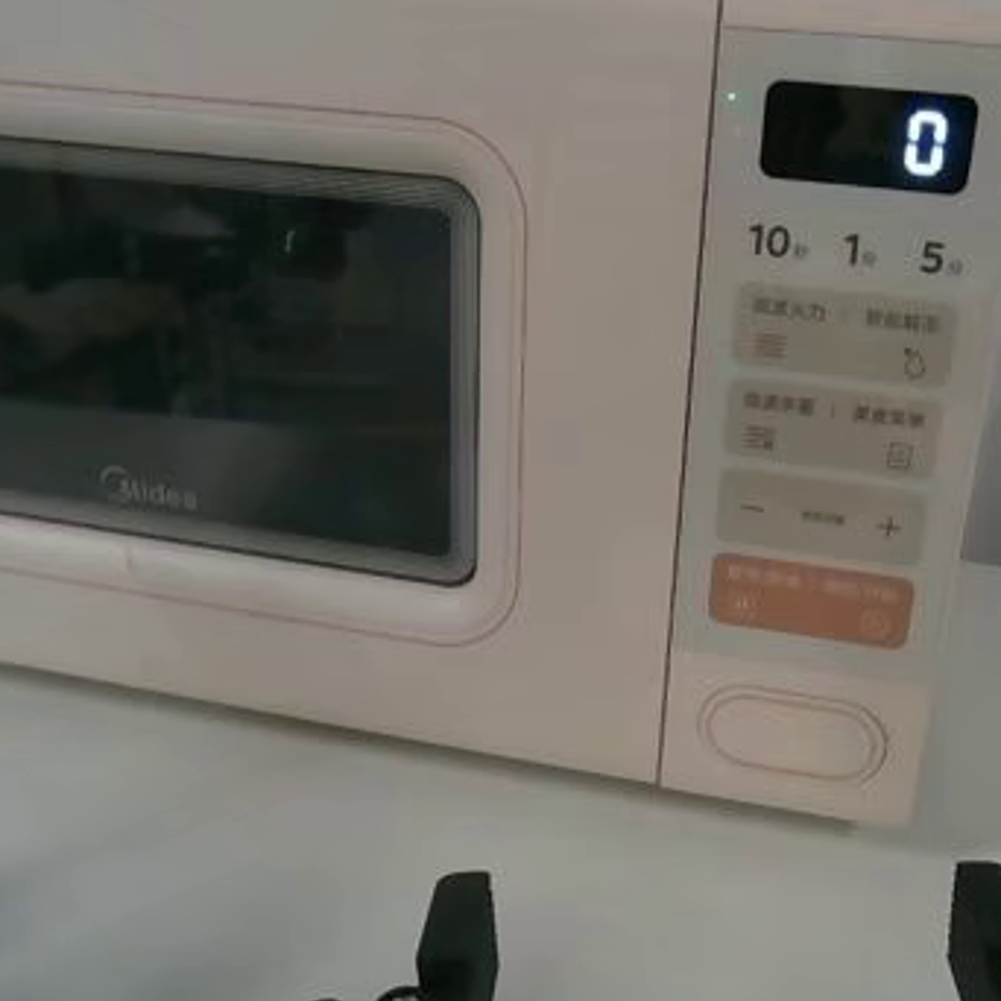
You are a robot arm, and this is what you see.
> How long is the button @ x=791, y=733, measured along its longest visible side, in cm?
5.7 cm
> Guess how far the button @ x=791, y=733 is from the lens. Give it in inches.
13.9 in
